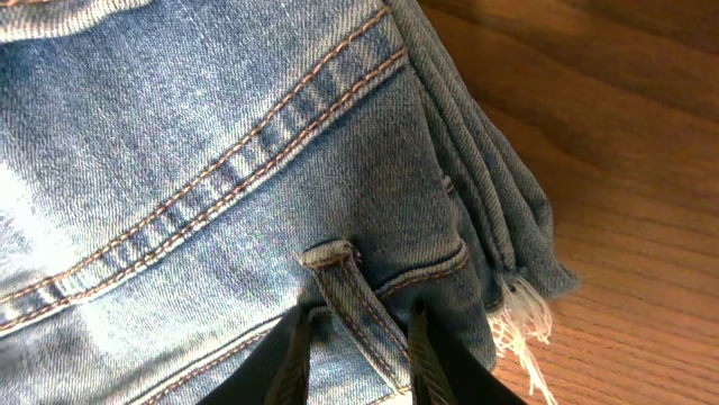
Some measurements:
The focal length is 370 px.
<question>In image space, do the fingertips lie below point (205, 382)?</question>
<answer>No.</answer>
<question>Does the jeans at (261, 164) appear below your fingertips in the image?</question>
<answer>No.</answer>
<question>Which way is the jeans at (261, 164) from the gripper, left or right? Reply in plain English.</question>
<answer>The jeans? left.</answer>
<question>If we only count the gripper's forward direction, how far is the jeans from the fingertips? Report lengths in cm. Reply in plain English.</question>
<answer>Looks like 2.5 cm.</answer>
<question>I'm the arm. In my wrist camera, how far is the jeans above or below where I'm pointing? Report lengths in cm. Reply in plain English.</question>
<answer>Should be 3.8 cm up.</answer>
